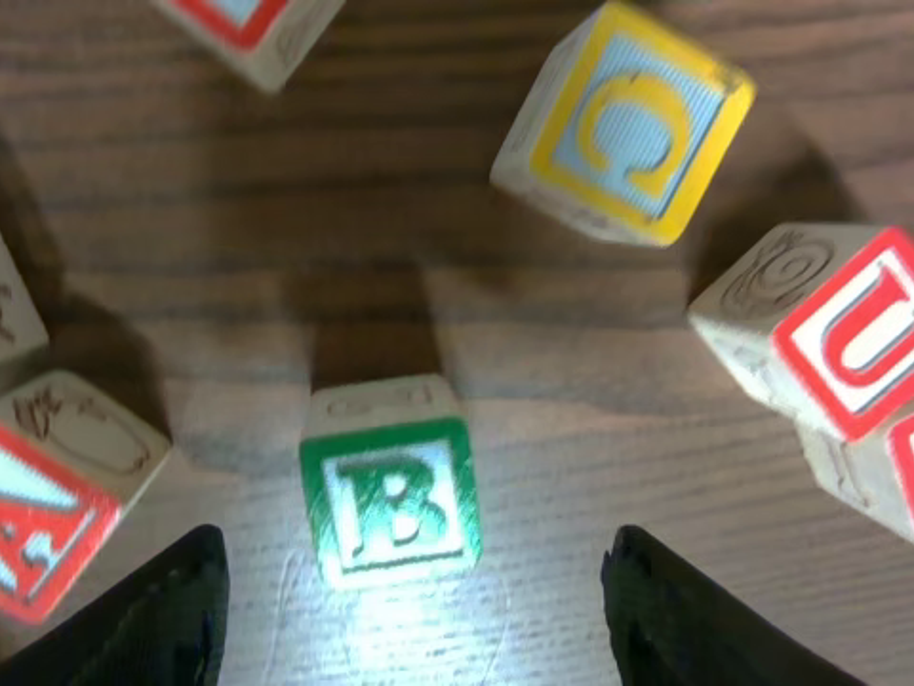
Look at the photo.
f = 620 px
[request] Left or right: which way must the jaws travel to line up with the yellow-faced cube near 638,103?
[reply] Right
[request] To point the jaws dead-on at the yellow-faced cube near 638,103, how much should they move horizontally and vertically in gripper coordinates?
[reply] 3.7 centimetres right, 6.3 centimetres up
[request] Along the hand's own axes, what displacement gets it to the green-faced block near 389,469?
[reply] 0.3 centimetres left, 0.5 centimetres up, 1.7 centimetres forward
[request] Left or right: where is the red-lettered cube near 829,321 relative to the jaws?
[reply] Right
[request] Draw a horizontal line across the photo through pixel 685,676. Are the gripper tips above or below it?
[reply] Above
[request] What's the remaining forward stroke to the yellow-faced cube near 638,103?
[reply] 3.6 centimetres
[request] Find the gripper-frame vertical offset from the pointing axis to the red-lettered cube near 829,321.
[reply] 2.7 centimetres up
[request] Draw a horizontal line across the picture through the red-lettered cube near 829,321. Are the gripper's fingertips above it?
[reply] No
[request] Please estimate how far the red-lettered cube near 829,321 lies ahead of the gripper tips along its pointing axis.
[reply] 3.0 centimetres
